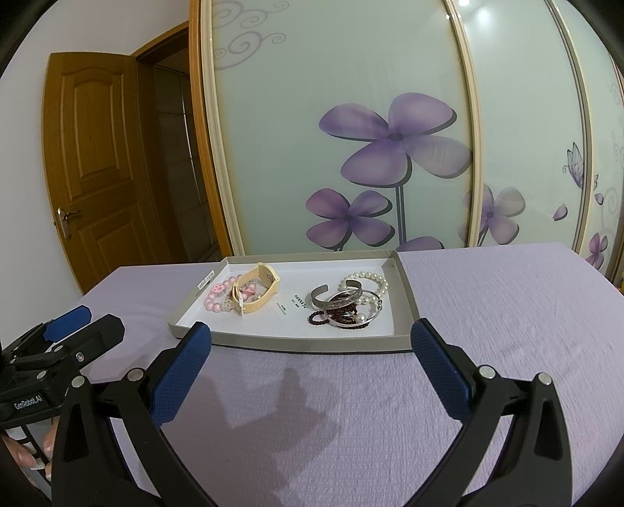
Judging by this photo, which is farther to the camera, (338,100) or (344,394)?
(338,100)

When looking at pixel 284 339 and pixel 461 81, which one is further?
pixel 461 81

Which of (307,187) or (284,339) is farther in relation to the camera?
(307,187)

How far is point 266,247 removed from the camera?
0.819 m

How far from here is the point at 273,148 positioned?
0.666 meters

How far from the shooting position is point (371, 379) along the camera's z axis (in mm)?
195

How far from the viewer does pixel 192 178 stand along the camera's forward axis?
2.134 metres

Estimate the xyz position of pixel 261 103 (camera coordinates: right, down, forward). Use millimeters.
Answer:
(-148, -449, 606)

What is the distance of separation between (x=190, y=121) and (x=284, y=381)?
2.681 meters

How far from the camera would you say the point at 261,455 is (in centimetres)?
13.5

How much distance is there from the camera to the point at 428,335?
89 mm

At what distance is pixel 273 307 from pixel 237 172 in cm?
54.8

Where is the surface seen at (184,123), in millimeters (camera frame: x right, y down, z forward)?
(-1283, -1317, 1917)

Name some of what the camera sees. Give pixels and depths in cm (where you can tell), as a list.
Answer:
- lilac cloth (507,312): 22.5 cm
- silver cuff (330,298)
- pink bead bracelet (218,298)
- wooden door (98,164)
- pearl bracelet (371,276)
- cream watch (259,287)

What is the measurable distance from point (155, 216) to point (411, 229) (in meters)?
1.702

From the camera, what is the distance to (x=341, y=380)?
0.200 m

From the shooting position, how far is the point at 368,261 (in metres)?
0.378

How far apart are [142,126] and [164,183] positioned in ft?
1.723
